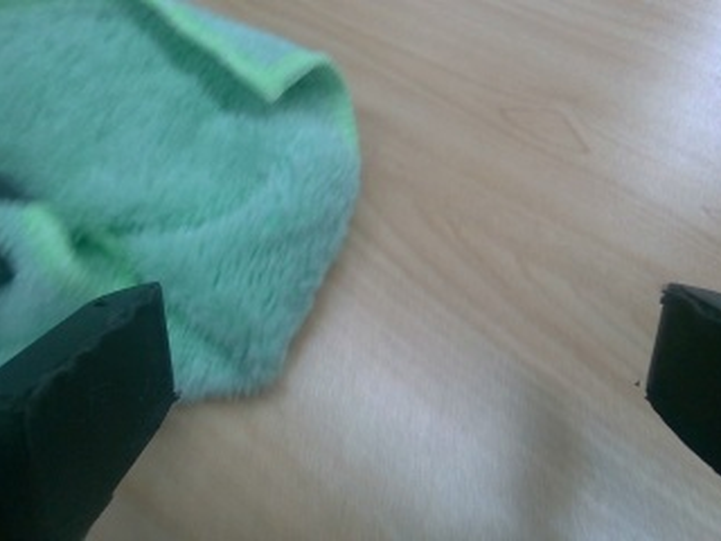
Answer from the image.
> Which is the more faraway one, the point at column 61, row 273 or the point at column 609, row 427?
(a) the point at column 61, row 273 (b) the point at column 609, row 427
(b) the point at column 609, row 427
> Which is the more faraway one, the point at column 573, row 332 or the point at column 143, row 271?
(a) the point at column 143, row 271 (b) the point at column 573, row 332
(b) the point at column 573, row 332
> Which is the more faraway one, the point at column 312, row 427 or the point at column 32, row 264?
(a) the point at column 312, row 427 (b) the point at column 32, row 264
(a) the point at column 312, row 427
